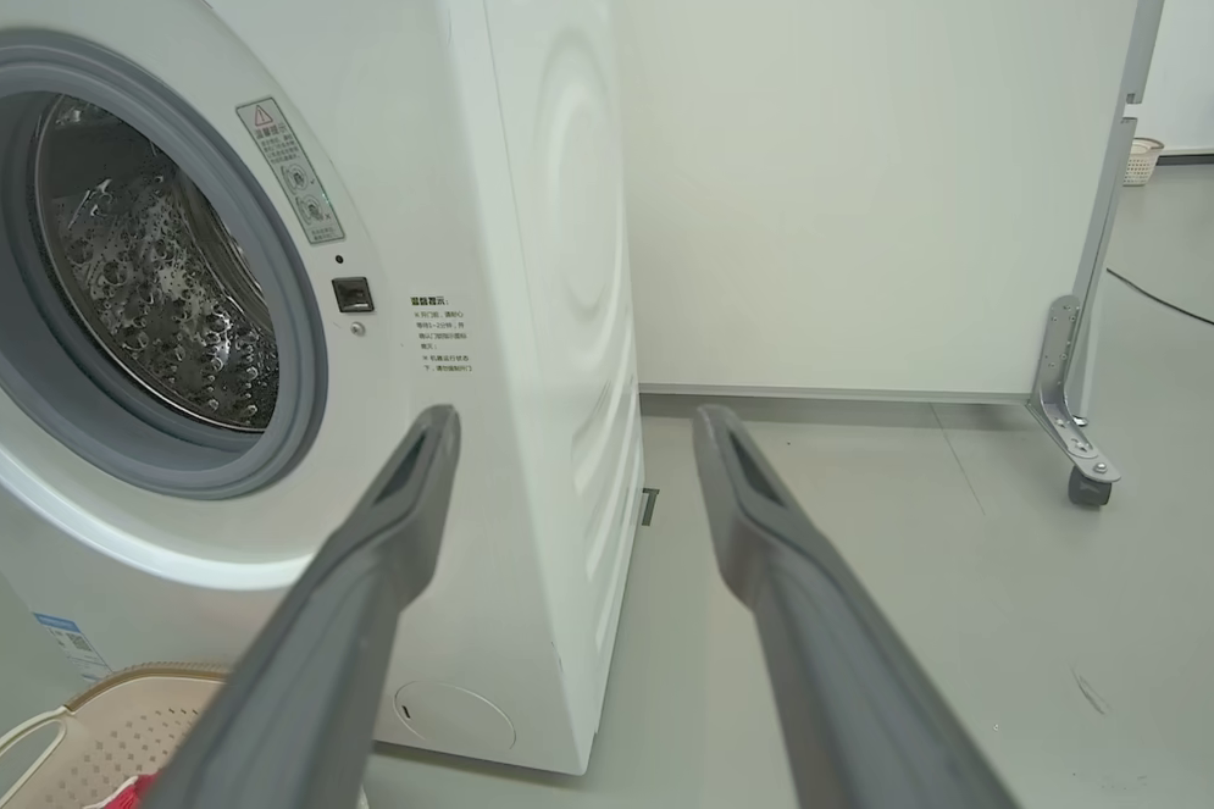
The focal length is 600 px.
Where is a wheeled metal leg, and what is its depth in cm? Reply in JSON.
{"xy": [1092, 477], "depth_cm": 70.5}
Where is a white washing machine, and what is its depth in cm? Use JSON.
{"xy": [219, 164], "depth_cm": 32.7}
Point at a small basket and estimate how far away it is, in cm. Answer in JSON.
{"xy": [127, 721], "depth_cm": 53.0}
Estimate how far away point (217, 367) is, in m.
0.516
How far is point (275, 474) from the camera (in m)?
0.433
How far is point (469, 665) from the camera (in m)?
0.462
